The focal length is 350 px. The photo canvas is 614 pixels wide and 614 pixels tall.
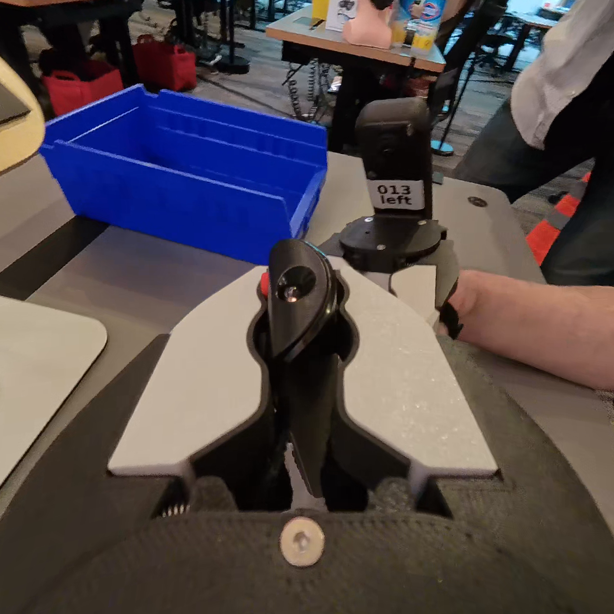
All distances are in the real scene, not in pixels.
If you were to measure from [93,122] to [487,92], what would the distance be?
17.444ft

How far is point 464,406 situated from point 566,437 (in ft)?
1.10

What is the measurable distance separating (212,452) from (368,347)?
0.04 m

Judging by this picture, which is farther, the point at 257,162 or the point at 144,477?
the point at 257,162

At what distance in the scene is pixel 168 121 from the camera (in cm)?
52.3

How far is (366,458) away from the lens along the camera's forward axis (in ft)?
0.23

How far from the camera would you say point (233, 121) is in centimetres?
50.4

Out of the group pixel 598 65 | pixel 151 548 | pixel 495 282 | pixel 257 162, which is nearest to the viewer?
pixel 151 548

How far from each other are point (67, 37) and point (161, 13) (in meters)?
2.19

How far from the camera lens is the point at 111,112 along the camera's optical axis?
0.46 metres

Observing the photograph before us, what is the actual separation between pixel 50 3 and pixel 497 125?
2.11 metres

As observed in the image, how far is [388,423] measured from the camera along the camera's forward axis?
0.231ft

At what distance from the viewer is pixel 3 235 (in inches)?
15.59

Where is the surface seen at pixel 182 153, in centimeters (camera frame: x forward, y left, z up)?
(54.8, 19.6, 24.3)

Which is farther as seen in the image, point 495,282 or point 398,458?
point 495,282

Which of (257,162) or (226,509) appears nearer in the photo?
(226,509)

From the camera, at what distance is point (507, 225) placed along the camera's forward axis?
58.0 cm

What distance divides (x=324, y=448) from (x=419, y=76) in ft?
6.02

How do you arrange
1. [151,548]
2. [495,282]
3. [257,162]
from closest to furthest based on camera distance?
[151,548], [495,282], [257,162]

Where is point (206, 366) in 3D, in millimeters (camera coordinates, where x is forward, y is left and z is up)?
(83, 24, -14)

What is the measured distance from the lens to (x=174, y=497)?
6.2 centimetres

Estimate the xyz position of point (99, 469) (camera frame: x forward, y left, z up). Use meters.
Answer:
(0.062, 0.036, -0.028)

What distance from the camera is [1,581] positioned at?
49 millimetres
